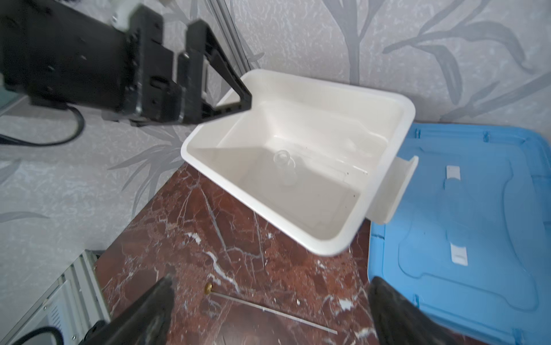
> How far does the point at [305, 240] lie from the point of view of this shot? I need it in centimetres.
~21.8cm
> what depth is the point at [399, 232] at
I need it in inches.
~13.3in
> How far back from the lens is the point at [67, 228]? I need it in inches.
~20.2in
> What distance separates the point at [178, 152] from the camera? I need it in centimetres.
~65.7cm
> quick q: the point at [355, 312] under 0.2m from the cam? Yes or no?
no
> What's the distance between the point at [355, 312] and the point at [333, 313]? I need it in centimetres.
~3.5cm
